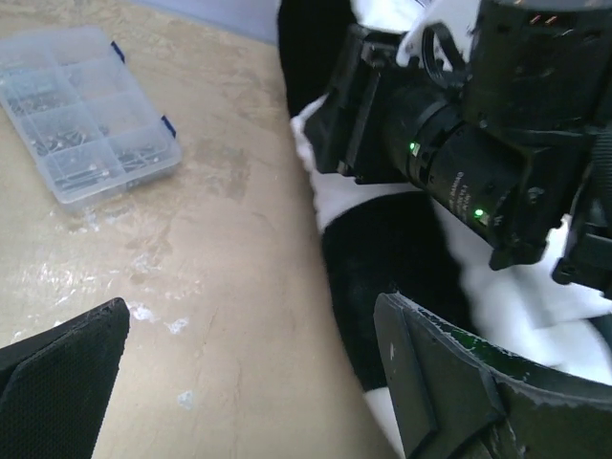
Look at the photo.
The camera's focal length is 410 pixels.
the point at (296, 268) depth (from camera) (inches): 19.0
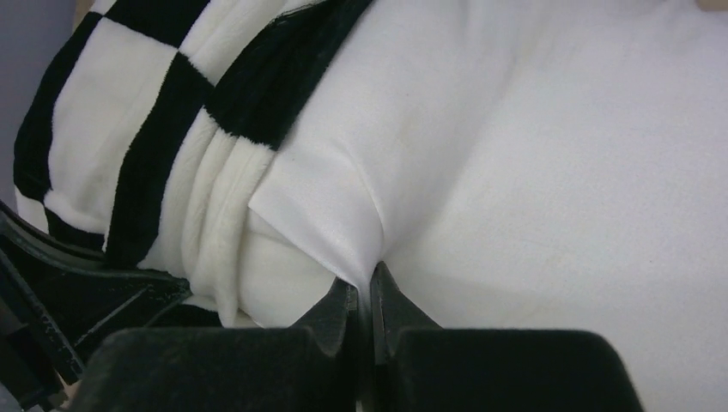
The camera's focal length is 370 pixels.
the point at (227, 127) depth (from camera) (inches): 6.6
